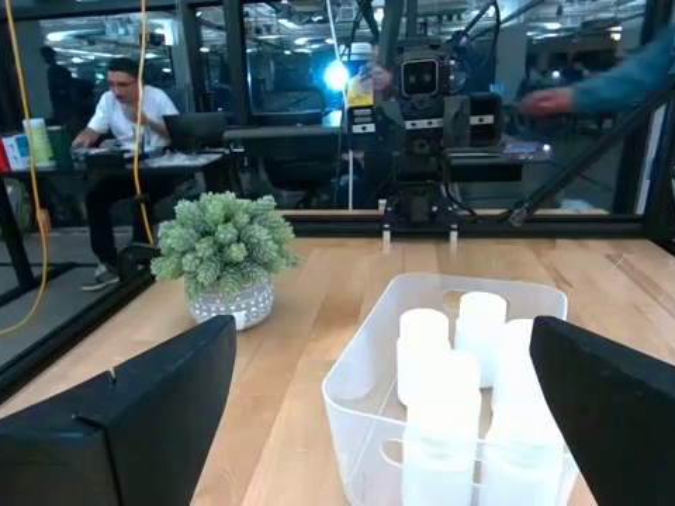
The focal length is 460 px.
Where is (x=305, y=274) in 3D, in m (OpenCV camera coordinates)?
(-0.043, 0.030, 0.617)

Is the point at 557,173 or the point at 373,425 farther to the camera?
the point at 557,173

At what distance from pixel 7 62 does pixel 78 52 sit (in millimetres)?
497

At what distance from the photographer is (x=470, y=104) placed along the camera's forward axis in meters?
0.556

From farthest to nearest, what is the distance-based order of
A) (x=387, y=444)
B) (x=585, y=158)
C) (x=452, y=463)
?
(x=585, y=158), (x=387, y=444), (x=452, y=463)

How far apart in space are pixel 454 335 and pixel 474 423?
15.3 centimetres

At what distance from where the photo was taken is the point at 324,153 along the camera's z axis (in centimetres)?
109.9

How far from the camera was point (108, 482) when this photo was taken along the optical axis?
0.199ft

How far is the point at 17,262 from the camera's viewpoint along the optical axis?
2772 mm

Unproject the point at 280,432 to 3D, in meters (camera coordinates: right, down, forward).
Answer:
(-0.042, 0.132, 0.334)

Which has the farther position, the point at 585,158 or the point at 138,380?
the point at 585,158

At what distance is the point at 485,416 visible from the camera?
33.9 centimetres

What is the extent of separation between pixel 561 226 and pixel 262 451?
59.2 cm

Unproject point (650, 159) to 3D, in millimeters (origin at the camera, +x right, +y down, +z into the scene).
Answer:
(475, -142, 690)

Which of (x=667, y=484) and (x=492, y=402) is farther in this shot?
(x=492, y=402)

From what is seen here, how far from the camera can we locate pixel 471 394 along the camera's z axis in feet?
0.844

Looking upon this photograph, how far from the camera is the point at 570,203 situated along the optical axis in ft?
2.552

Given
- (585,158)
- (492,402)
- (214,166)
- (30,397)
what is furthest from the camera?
(214,166)

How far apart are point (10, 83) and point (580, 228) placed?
11.989 ft

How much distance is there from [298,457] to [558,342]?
255 mm

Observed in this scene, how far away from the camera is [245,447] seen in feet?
1.048

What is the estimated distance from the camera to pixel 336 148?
42.43 inches

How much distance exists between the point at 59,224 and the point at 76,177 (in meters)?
1.888
